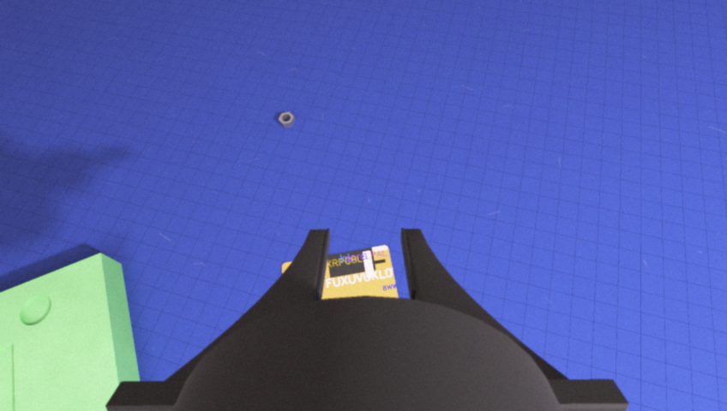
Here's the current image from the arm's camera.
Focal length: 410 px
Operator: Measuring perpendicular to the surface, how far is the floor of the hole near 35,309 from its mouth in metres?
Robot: 0.004 m
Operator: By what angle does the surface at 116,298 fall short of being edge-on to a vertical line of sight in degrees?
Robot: 0 deg
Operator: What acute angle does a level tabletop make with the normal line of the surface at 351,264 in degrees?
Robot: 90 deg
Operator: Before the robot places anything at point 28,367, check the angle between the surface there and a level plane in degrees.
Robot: 0 deg
